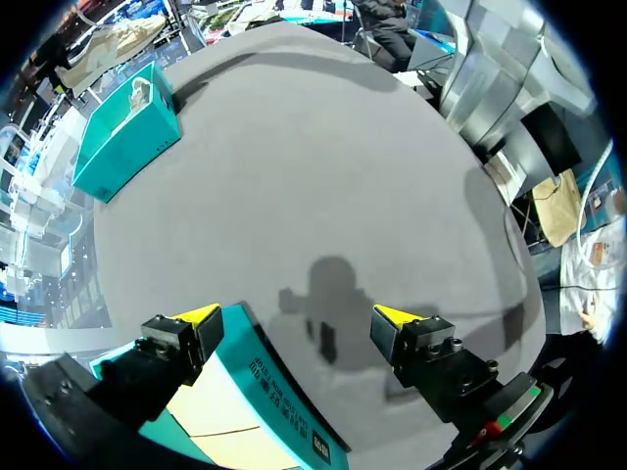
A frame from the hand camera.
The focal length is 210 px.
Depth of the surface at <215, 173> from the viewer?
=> 14.4 inches
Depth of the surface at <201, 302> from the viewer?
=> 12.1 inches
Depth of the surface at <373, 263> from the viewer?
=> 12.4 inches
